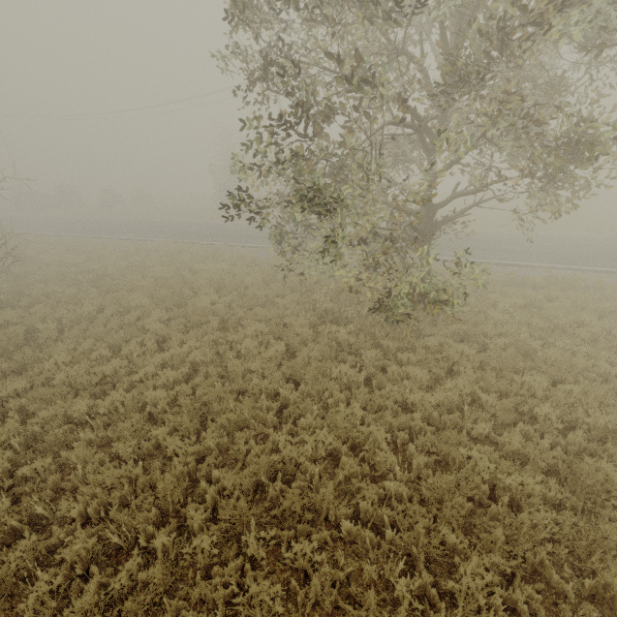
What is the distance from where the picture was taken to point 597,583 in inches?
148

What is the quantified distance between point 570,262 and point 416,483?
14.7 m

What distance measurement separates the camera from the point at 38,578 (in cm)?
391

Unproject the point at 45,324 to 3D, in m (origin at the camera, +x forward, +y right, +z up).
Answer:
(9.92, -8.42, -0.53)

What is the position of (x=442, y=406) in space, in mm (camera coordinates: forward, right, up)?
(6464, 2794, -2044)

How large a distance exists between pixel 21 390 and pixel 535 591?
1032 centimetres

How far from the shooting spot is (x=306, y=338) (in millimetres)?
9178

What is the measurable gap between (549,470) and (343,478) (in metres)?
3.59

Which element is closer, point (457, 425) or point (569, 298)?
point (457, 425)

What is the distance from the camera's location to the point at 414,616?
370cm

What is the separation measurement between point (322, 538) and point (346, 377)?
3454mm

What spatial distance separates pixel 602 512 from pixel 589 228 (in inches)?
914

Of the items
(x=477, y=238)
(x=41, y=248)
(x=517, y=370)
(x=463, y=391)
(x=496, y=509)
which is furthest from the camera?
(x=41, y=248)

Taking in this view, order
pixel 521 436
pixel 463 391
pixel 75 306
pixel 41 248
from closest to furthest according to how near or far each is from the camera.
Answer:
pixel 521 436
pixel 463 391
pixel 75 306
pixel 41 248

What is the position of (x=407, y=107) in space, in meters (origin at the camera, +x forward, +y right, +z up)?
(5.51, 1.76, 3.56)

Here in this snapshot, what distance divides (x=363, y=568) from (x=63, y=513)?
14.9 feet

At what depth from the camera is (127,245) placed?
2167cm

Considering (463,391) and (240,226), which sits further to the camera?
(240,226)

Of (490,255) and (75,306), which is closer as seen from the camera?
(75,306)

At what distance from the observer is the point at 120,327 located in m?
10.3

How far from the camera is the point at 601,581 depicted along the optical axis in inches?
147

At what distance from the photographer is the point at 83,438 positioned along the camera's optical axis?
604 centimetres

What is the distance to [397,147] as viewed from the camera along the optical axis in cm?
1113
